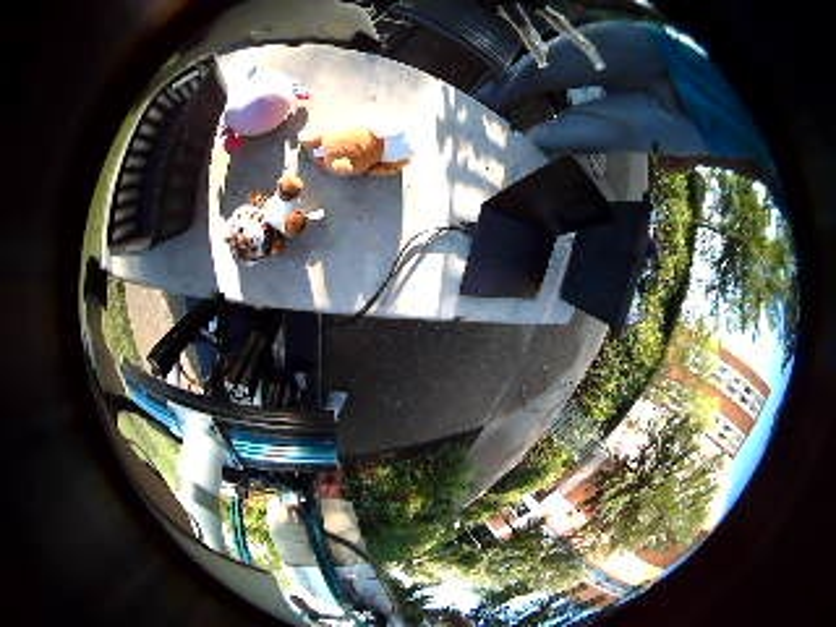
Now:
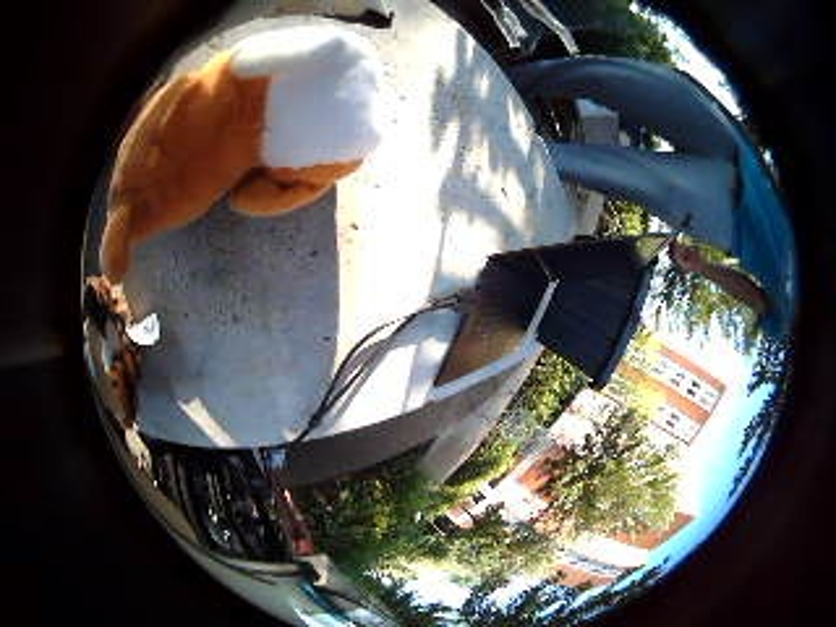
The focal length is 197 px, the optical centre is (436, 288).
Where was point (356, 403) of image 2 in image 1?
[406, 291]
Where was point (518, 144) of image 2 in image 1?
[495, 141]
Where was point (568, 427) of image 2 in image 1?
[624, 440]
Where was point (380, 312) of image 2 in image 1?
[421, 227]
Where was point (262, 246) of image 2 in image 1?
[374, 191]
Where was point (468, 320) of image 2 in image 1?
[477, 244]
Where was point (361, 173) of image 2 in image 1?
[410, 166]
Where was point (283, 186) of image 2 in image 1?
[386, 168]
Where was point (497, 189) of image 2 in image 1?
[482, 168]
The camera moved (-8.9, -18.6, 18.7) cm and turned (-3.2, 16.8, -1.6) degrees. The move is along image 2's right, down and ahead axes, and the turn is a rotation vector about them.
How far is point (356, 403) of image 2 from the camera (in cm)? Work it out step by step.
Match in image 1: (406, 291)
Lens distortion: too large to triangulate
Depth ≈ 23.9 cm
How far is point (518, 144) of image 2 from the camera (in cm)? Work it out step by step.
Match in image 1: (495, 141)
Lens distortion: too large to triangulate
Depth ≈ 25.0 cm
